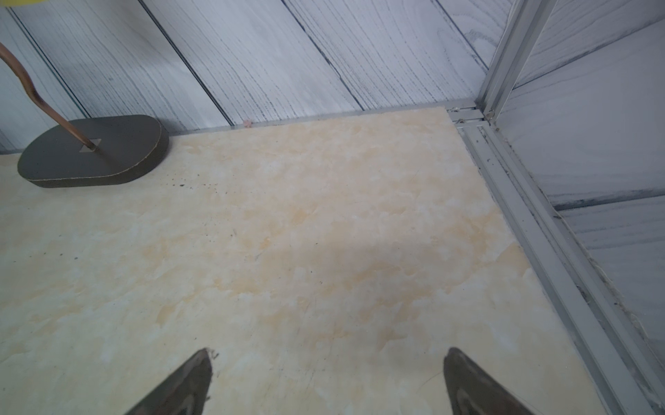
Q1. Estimate the camera's range to point (173, 250). Report lengths in inches. Round it. Leave out the unit.
A1. 10

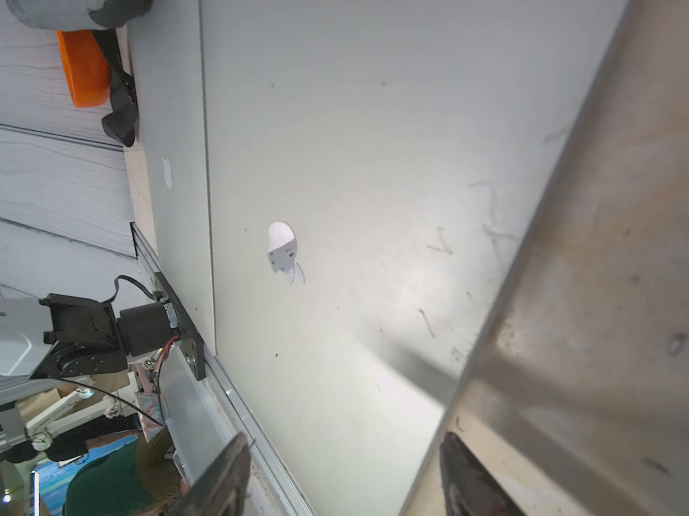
Q2. Estimate the camera's range to point (69, 221). Report lengths in inches. Round it. Leave out the unit.
A2. 21

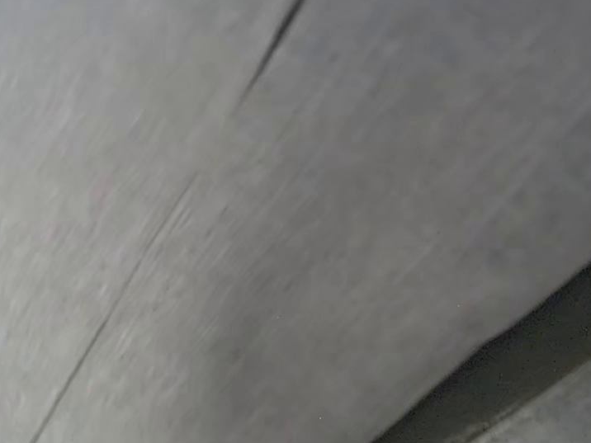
Q3. Estimate the camera's range to point (267, 289). Report lengths in inches. Round it. Leave out the unit.
A3. 5

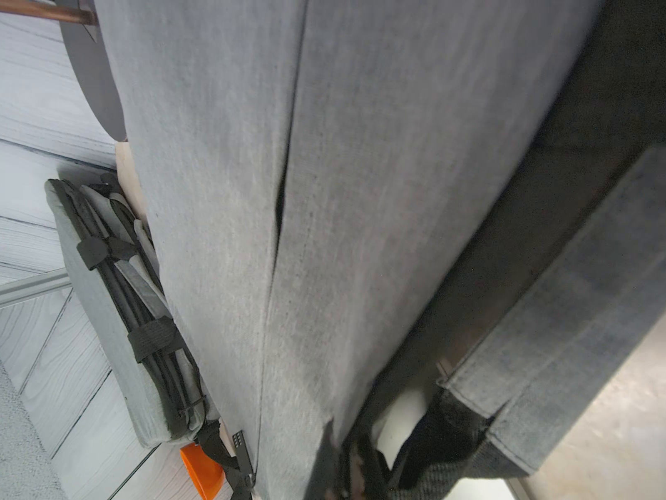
Q4. Estimate the camera's range to point (14, 40). Report lengths in inches. Round it. Leave out the unit.
A4. 12

